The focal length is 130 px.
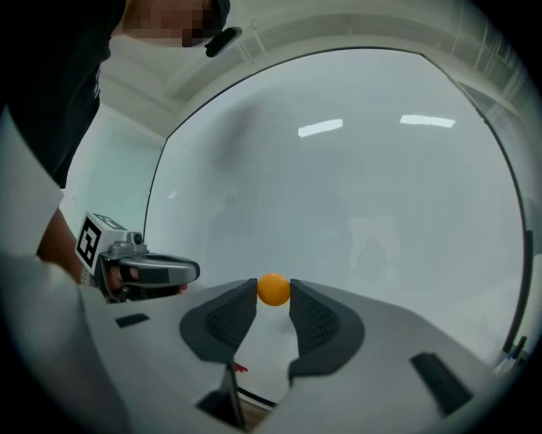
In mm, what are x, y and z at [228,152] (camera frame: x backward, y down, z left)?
(-262, -146, 99)

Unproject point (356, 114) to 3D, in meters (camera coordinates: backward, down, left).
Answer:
(-0.157, -0.171, -0.140)

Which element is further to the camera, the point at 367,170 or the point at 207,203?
the point at 207,203

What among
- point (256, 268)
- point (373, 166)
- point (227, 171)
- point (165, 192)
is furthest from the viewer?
point (165, 192)

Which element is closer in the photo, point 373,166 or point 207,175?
point 373,166

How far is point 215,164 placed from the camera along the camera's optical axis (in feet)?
0.901

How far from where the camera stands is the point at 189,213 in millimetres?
291

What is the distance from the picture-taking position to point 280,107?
223mm

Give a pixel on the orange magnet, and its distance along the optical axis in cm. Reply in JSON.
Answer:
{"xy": [273, 289], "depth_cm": 10.2}

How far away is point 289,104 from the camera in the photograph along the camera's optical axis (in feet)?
0.706

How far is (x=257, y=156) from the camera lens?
0.225 meters

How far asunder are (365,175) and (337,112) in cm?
12.8

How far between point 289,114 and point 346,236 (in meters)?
0.241

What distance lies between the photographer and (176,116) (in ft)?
4.661

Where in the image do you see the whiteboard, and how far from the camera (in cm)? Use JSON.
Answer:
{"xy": [364, 196], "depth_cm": 14.4}

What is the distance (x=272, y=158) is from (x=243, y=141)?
0.095 meters

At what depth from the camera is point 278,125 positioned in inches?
8.55

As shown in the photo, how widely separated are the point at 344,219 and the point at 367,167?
0.266 ft

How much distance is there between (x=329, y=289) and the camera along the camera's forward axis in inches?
3.04
